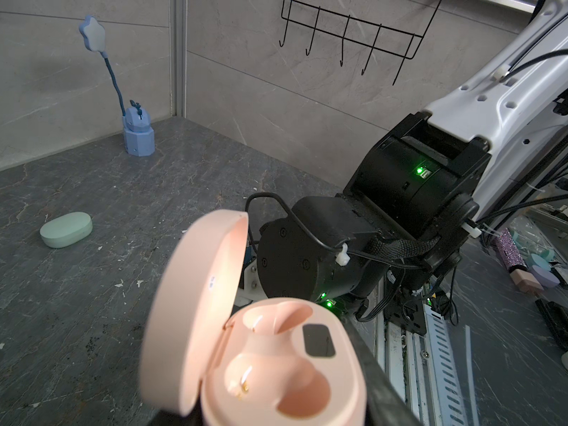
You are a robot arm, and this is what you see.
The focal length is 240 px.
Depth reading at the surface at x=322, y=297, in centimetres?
15.1 cm.

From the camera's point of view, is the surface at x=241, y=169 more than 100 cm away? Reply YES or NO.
NO.

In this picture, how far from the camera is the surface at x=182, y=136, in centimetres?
69.2 cm.

